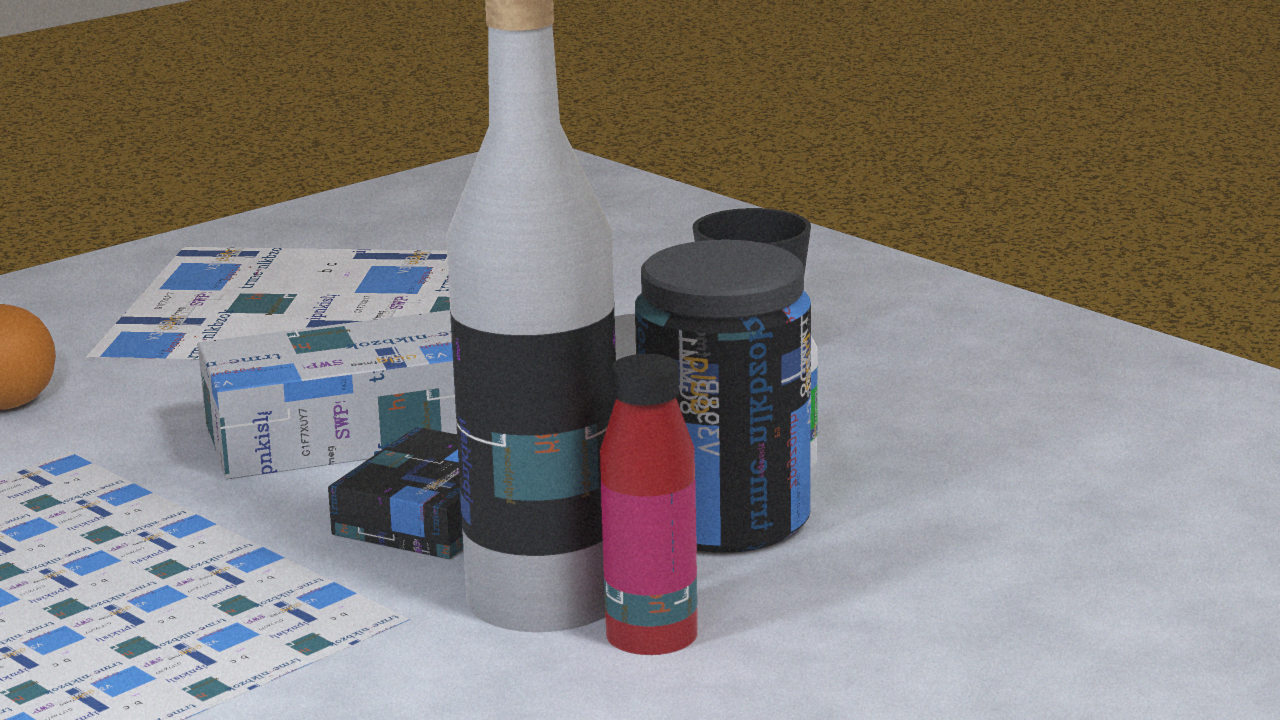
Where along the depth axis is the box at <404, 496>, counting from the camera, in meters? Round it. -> 1.2
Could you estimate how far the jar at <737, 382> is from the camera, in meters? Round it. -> 1.2
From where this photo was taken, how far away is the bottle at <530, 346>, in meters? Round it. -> 1.1
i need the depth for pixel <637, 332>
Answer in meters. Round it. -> 1.2
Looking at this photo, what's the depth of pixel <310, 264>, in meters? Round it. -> 1.7
